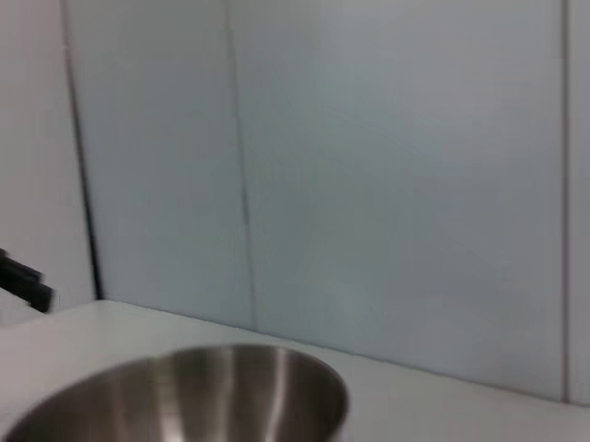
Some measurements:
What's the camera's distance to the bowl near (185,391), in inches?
17.7 inches
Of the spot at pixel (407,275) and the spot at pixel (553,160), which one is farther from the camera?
The spot at pixel (407,275)
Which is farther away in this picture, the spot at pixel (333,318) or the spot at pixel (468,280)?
The spot at pixel (333,318)
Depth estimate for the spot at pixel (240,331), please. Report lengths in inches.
30.4 inches
